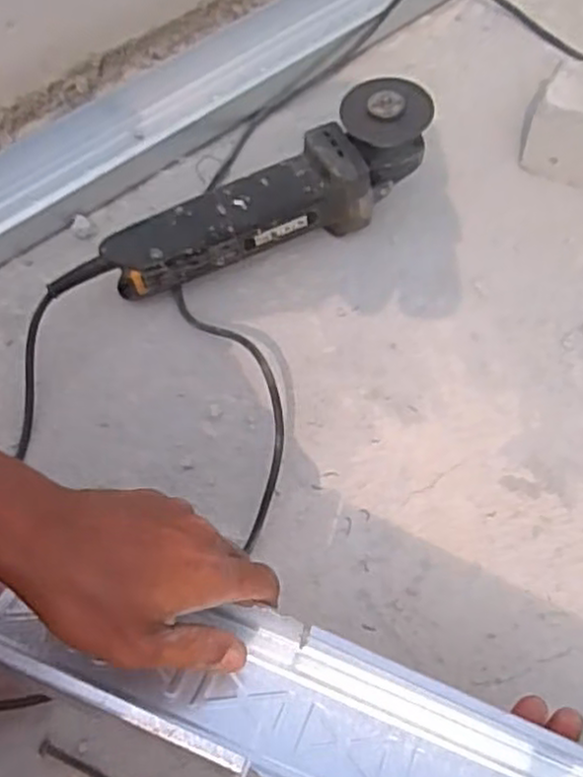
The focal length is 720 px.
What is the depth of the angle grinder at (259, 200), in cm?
57.4
